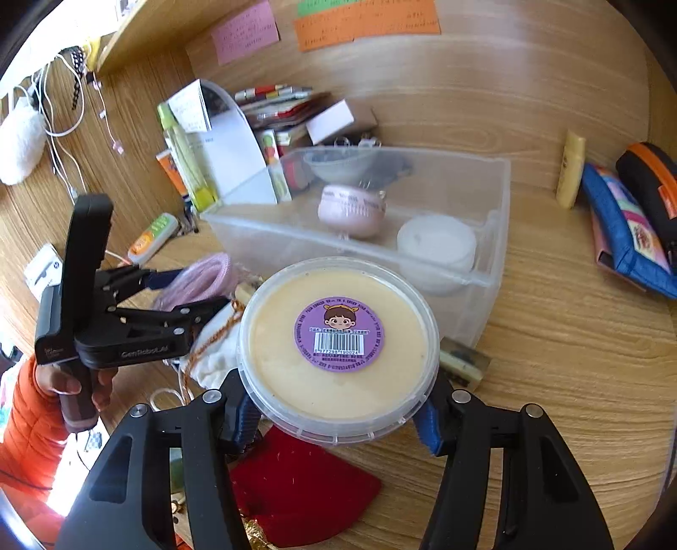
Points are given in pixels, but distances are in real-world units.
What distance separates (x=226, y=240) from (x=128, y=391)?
18.9 centimetres

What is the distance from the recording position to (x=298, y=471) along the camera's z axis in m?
0.119

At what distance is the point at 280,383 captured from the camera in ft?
0.237

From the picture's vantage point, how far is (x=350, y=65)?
27.8 centimetres

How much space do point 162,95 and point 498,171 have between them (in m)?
0.557

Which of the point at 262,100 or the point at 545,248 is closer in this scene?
the point at 545,248

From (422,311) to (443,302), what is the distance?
5.2 cm

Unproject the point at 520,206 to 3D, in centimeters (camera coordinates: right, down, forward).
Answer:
(22.9, -9.3, 25.3)

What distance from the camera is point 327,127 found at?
29.9cm

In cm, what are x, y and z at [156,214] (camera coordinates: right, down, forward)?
(-33.6, -12.7, 40.2)

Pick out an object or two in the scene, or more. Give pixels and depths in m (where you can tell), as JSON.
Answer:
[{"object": "blue pencil case", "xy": [622, 229]}, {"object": "pink round case", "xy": [351, 207], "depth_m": 0.207}, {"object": "round tub", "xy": [339, 347], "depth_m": 0.079}, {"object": "orange sleeve", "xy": [26, 423]}, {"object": "red cloth", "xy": [296, 495], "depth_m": 0.107}, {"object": "wooden tabletop", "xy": [571, 339]}]

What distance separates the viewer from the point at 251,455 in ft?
0.422

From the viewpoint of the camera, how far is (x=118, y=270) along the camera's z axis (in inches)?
7.69

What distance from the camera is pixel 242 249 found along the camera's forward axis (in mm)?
233

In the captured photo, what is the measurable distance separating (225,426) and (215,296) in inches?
5.67

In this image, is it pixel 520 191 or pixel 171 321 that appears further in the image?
pixel 520 191

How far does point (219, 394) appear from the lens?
76 millimetres

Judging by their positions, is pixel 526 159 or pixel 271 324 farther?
pixel 526 159
